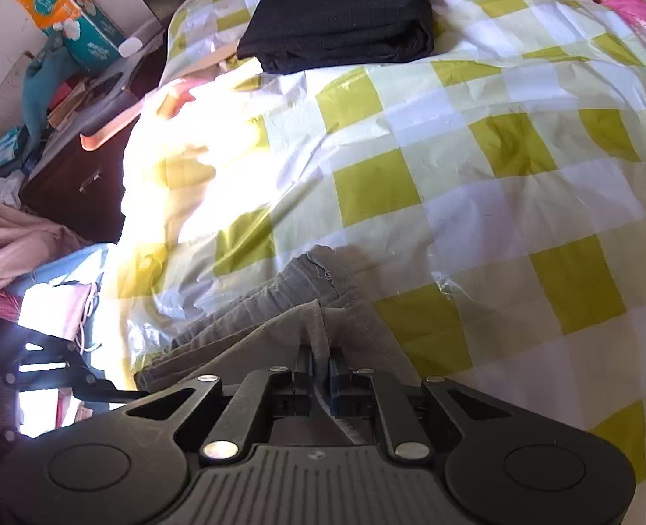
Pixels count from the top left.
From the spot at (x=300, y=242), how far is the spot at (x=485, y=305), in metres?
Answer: 0.138 m.
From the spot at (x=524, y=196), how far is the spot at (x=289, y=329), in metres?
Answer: 0.174 m.
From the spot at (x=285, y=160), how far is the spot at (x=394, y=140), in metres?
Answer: 0.103 m.
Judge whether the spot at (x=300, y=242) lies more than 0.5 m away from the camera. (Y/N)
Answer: N.
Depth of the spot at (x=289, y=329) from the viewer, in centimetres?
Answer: 15.8 cm.
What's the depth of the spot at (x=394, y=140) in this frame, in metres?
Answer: 0.246 m.
